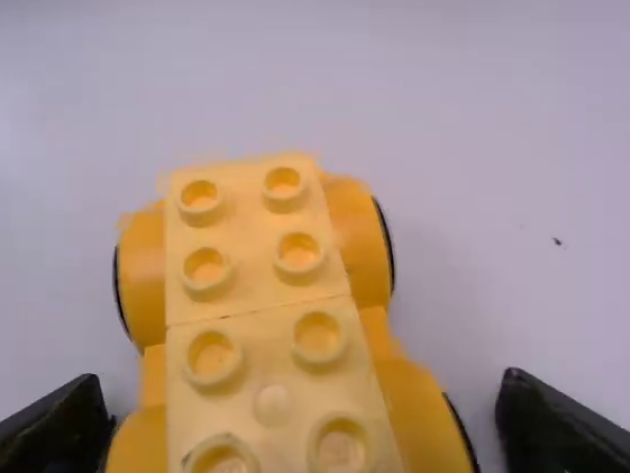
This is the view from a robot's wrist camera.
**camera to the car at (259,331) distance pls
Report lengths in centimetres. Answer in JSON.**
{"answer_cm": 7.1}

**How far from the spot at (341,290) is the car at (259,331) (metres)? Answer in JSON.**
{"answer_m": 0.016}

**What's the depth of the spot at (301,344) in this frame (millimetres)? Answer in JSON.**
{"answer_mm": 69}

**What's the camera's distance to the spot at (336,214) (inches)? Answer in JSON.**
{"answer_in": 3.6}

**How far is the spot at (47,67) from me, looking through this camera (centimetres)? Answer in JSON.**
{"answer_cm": 18.3}

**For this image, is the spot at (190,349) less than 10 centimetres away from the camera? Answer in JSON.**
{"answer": true}

